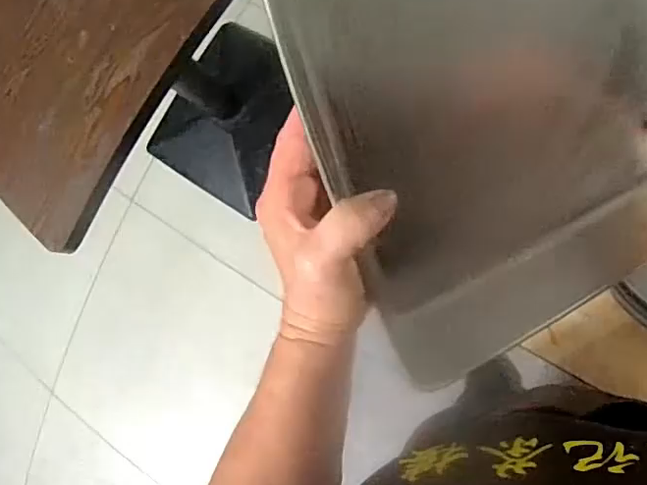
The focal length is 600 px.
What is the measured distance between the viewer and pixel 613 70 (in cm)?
41.3

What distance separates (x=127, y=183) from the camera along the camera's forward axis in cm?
156.1

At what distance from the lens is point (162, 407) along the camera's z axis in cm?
143.5

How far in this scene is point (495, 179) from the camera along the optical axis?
16.59 inches

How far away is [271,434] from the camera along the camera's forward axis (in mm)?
344
